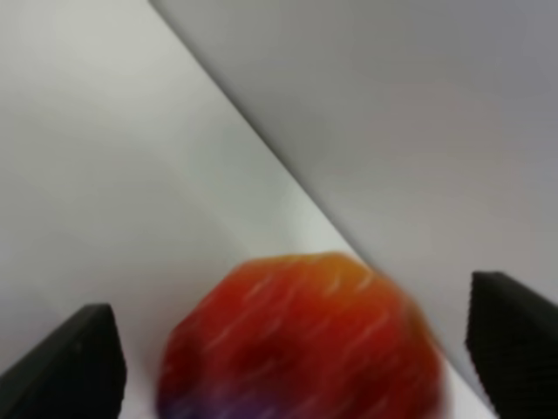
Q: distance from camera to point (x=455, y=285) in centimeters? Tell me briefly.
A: 25.5 cm or so.
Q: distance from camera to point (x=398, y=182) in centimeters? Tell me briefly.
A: 23.4 cm or so.
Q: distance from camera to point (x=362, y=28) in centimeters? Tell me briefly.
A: 20.5 cm or so.
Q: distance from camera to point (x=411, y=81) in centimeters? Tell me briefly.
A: 20.8 cm or so.
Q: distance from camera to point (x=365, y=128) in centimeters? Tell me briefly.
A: 22.6 cm or so.
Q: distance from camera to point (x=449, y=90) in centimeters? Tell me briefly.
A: 20.6 cm or so.
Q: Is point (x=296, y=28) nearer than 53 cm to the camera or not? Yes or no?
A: yes
